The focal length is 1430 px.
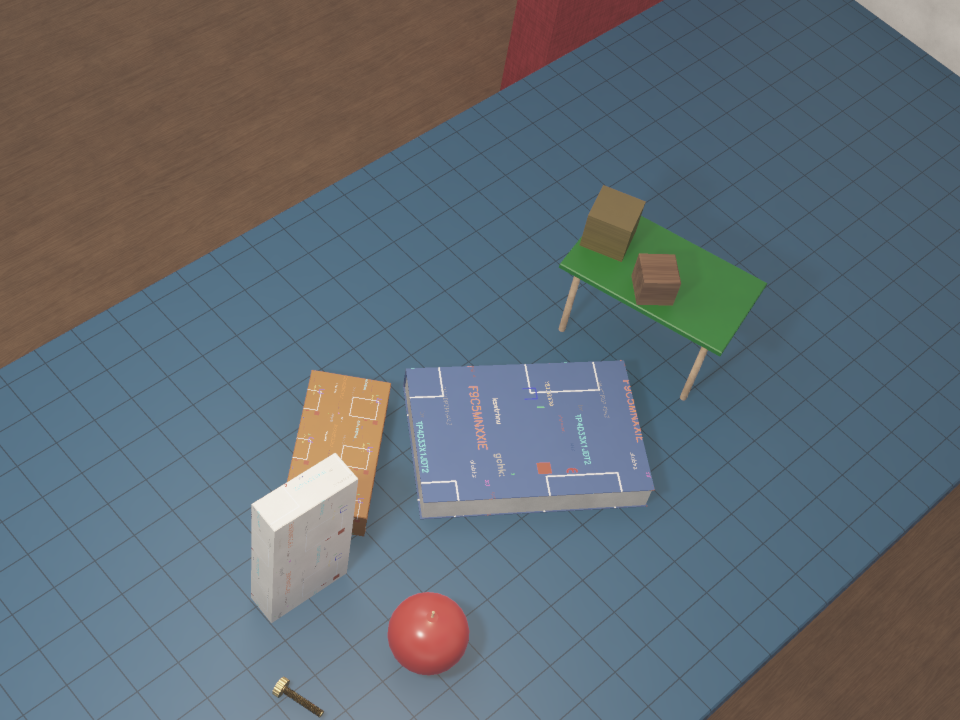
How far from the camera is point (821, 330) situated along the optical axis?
1691 millimetres

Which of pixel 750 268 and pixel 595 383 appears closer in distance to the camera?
pixel 595 383

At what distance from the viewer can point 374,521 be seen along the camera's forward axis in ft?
4.798

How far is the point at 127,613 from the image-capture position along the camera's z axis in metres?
1.369

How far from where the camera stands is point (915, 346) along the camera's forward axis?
1.695 metres

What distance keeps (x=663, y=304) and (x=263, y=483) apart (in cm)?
46.1

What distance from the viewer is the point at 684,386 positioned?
5.215 ft

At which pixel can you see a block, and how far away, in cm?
(656, 279), 149.7 cm

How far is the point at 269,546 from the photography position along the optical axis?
4.156ft

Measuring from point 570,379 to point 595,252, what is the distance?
14.1 cm

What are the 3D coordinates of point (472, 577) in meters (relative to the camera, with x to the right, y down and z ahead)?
(-0.008, 0.219, 1.440)

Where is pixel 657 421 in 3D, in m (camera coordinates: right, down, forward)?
(0.196, 0.068, 1.582)

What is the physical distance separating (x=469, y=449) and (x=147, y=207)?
1.238 meters

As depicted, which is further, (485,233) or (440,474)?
(485,233)

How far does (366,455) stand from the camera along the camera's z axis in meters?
1.462

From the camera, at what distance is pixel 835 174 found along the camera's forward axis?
184.8 centimetres

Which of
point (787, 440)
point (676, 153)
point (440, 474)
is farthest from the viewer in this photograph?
point (676, 153)

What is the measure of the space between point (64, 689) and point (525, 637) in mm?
438
